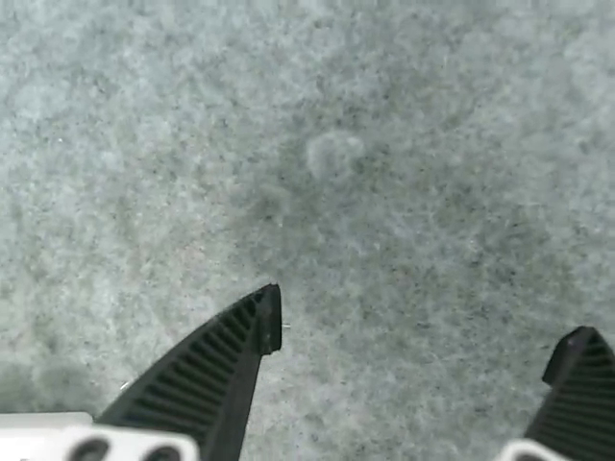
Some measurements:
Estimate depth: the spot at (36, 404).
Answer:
14.9 cm or so.
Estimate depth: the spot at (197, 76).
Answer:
13.3 cm or so.
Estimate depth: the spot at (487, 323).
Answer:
12.5 cm or so.
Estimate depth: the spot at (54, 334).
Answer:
14.7 cm or so.
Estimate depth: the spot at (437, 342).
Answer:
12.8 cm or so.
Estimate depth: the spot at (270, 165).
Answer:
13.2 cm or so.
